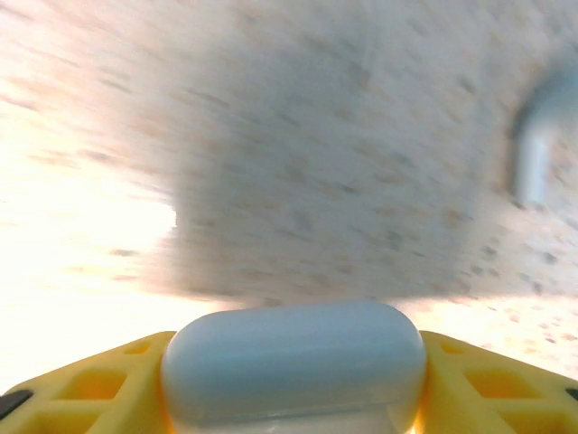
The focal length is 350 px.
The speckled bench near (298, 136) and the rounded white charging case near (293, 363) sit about 5.2 centimeters from each other.
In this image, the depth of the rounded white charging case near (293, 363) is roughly 6.8 centimeters.
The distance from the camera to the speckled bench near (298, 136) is 8.8 centimeters.
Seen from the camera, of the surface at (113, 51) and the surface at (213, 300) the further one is the surface at (213, 300).
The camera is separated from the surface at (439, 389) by 7.1 centimeters.
